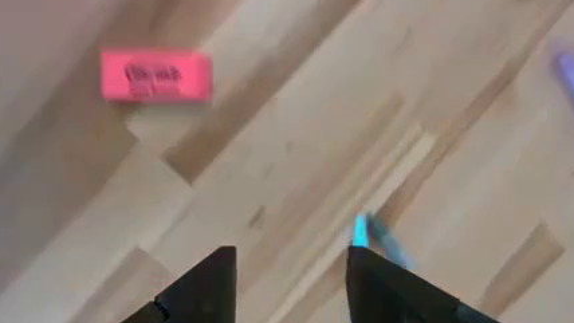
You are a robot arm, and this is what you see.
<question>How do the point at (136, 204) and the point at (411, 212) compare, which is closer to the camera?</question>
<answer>That would be the point at (136, 204).</answer>
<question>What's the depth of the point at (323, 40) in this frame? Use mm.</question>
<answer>Roughly 238 mm.</answer>
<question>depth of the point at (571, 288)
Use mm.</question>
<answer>The camera is 304 mm from the point at (571, 288).</answer>
